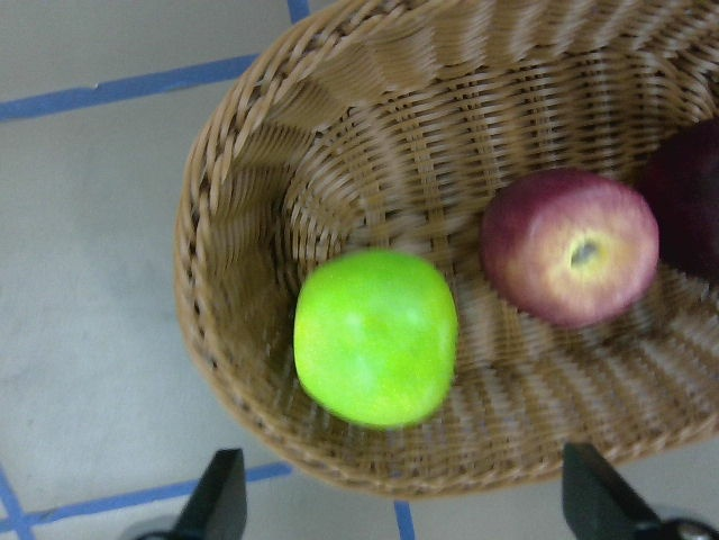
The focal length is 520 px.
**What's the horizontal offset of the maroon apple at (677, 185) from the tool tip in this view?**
0.138 m right

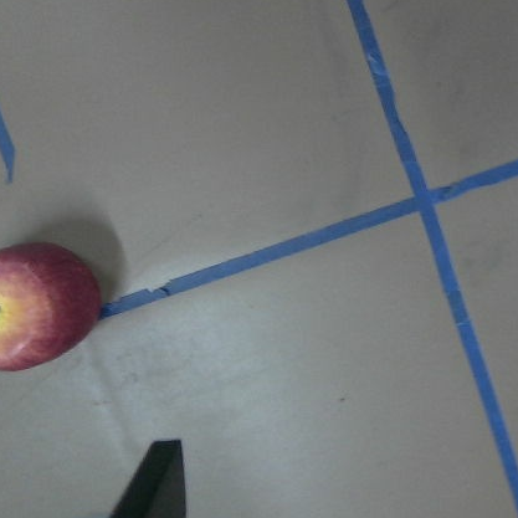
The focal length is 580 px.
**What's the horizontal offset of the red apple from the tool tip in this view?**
0.173 m left

